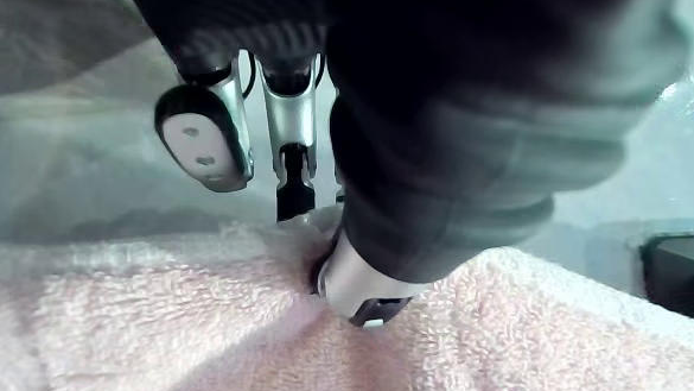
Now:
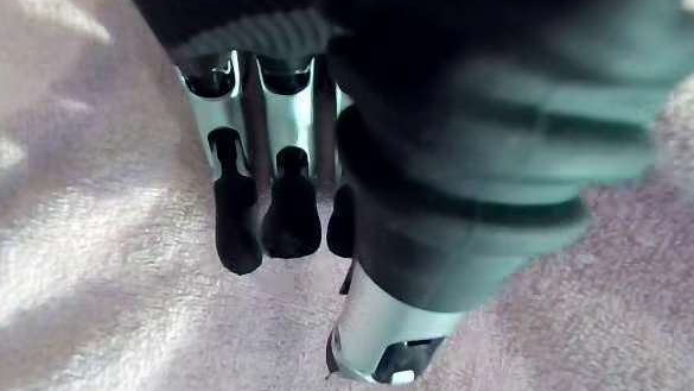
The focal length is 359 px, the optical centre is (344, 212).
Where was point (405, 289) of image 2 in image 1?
on the gripper
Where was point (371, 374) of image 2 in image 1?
on the gripper
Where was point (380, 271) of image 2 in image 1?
on the gripper
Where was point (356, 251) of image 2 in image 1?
on the gripper
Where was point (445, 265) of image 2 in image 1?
on the gripper
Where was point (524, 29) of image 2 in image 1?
on the gripper
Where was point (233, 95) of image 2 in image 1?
on the gripper
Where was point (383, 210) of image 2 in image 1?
on the gripper
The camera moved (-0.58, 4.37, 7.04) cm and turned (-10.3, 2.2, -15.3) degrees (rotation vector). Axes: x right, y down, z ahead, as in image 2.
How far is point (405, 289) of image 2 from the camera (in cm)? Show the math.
In image 1: it moves with the camera, so can't triangulate
Estimated depth: about 7.3 cm
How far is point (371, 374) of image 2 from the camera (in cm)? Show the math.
In image 1: it moves with the camera, so can't triangulate
Estimated depth: about 9.4 cm
